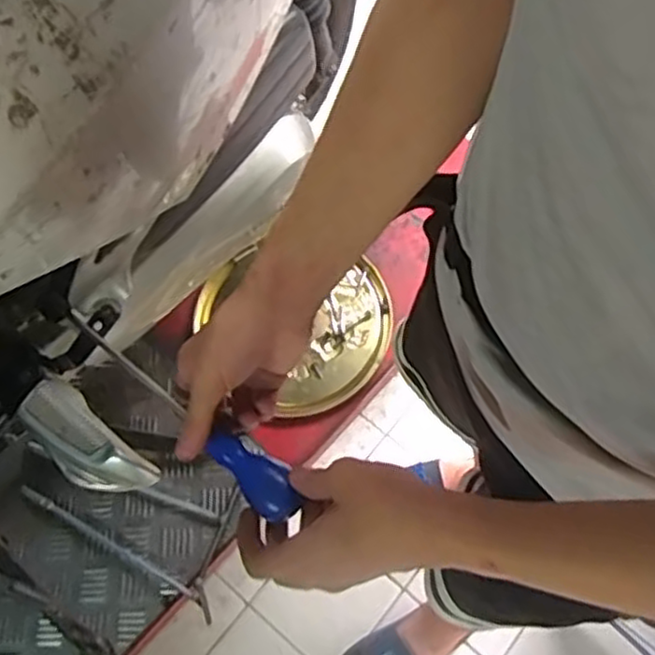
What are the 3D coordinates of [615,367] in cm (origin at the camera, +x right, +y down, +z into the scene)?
(13.5, 1.9, 33.6)

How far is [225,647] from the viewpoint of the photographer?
1.218 metres

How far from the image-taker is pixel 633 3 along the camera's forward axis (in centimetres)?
20.8

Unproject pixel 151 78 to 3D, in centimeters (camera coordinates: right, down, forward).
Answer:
(-10.0, -14.2, 40.8)

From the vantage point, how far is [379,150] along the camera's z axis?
418 mm

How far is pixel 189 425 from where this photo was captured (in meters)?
0.466

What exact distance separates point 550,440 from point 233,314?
211 millimetres

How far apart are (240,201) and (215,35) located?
258 millimetres

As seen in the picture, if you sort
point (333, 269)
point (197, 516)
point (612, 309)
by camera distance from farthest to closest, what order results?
point (197, 516)
point (333, 269)
point (612, 309)

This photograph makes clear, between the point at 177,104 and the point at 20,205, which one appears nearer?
the point at 20,205

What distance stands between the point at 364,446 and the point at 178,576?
0.560m

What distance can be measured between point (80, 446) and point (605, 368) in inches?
13.31

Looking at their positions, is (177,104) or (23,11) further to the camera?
(177,104)

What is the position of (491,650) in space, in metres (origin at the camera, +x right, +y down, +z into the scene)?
(0.276, 0.542, 1.202)

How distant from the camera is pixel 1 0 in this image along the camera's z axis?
329 mm

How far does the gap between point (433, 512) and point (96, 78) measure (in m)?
0.288

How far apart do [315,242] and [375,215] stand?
0.135 feet

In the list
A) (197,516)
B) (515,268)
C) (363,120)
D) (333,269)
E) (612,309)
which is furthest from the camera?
(197,516)

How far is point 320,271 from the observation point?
1.511 ft

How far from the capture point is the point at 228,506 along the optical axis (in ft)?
2.872

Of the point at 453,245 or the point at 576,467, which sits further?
the point at 453,245

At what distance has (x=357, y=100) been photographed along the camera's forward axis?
0.411 metres

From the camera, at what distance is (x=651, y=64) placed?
0.217 m
